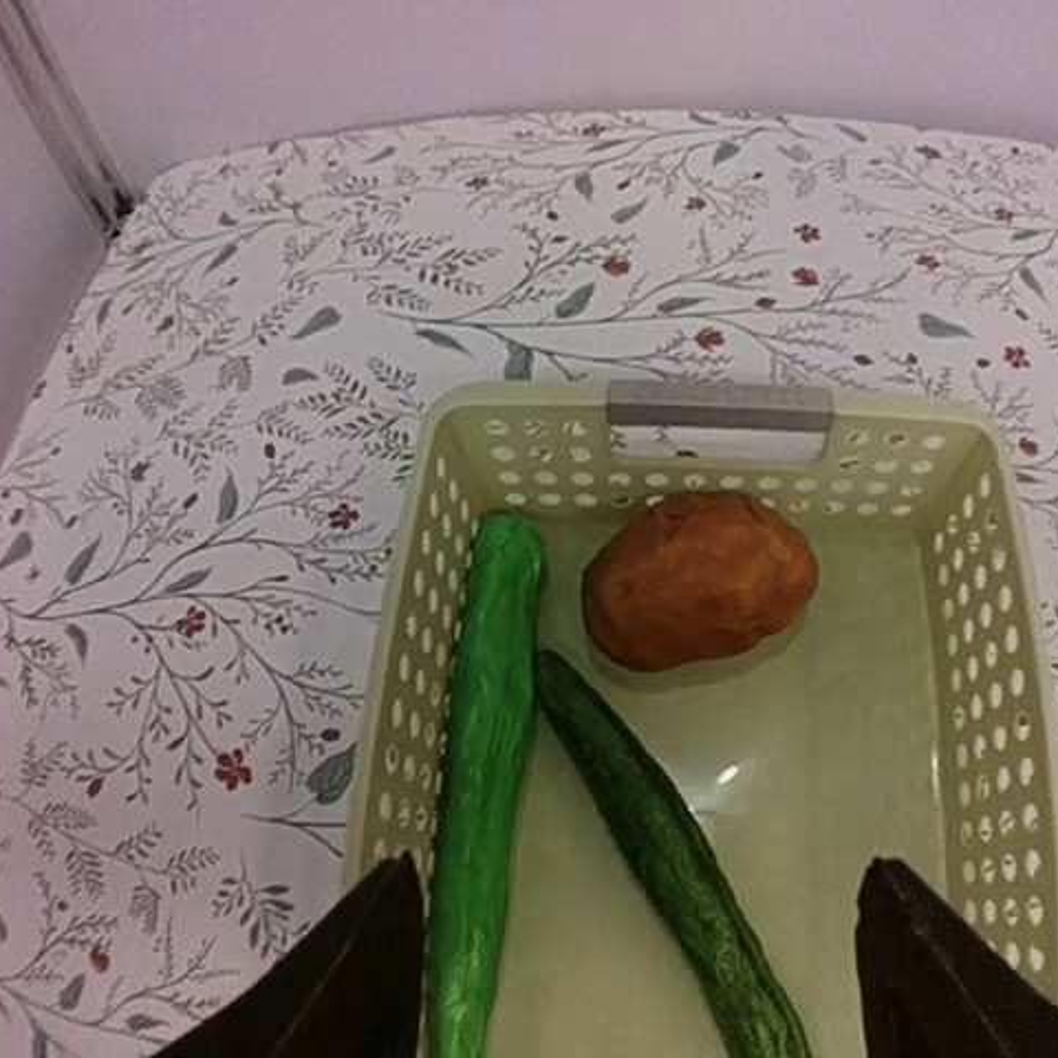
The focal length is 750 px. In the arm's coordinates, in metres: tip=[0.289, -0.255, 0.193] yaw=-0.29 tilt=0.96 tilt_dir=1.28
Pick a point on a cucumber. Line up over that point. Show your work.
Cucumber: pixel (657, 836)
Where the gripper would land: (642, 905)
Error right in the picture ≈ 0.005 m
Error up in the picture ≈ 0.024 m
Picture right, in the arm's axes = (cos(yaw), sin(yaw)) = (cos(-0.29), sin(-0.29)) = (0.958, -0.286)
Picture up, in the arm's axes = (-sin(yaw), cos(yaw)) = (0.286, 0.958)
Move = error right * picture right + error up * picture up = 0.005 * (0.958, -0.286) + 0.024 * (0.286, 0.958) = (0.012, 0.022) m
New position = tip + move = (0.289, -0.255) + (0.012, 0.022) = (0.301, -0.233) m
Length of the move = sqrt(0.012^2 + 0.022^2) = 0.025 m
Lined up to begin with (within 0.02 m)? 0.025 >= 0.02, so no
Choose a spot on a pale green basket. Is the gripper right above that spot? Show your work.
Pale green basket: pixel (918, 640)
Where the gripper would land: (642, 905)
Error right in the picture ≈ 0.115 m
Error up in the picture ≈ 0.102 m
Picture right, in the arm's axes = (cos(yaw), sin(yaw)) = (cos(-0.29), sin(-0.29)) = (0.958, -0.286)
Picture up, in the arm's axes = (-sin(yaw), cos(yaw)) = (0.286, 0.958)
Move = error right * picture right + error up * picture up = 0.115 * (0.958, -0.286) + 0.102 * (0.286, 0.958) = (0.139, 0.065) m
New position = tip + move = (0.289, -0.255) + (0.139, 0.065) = (0.428, -0.190) m
Length of the move = sqrt(0.139^2 + 0.065^2) = 0.153 m
Lined up (within 0.02 m)? 0.153 >= 0.02, so no
